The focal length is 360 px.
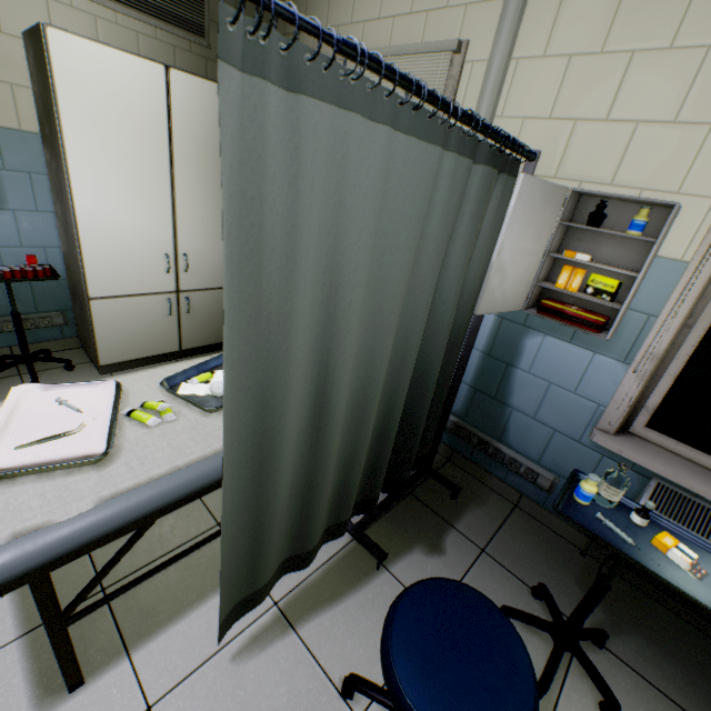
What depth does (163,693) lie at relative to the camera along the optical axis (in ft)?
4.00

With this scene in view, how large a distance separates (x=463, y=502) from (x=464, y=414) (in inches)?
21.9

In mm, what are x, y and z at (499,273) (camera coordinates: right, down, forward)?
(638, -362, 1576)

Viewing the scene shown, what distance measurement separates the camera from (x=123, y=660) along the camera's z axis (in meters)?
1.28

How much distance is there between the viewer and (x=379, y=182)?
899mm

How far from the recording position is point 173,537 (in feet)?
5.64

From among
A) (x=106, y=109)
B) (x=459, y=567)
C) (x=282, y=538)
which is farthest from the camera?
(x=106, y=109)

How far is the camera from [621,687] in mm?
1473

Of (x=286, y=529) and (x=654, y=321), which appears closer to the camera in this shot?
(x=286, y=529)

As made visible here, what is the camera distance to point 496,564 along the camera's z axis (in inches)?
74.0

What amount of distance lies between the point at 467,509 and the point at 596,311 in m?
1.34

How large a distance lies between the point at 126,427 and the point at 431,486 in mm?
1775

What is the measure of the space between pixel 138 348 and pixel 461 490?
266 cm

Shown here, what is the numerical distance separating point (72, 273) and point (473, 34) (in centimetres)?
301

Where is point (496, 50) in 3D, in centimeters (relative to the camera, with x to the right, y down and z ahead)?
(71, -154, 179)

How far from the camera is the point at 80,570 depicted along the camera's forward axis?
1.52 metres

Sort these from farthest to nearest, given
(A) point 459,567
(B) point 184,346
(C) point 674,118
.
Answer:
(B) point 184,346 → (A) point 459,567 → (C) point 674,118

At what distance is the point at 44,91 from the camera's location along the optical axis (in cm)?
206

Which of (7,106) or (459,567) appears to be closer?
(459,567)

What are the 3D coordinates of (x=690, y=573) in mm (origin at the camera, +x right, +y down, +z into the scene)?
(1066, 695, 1132)

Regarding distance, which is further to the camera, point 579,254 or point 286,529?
point 579,254

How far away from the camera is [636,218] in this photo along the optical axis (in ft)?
4.94

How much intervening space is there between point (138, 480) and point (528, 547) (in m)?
2.01
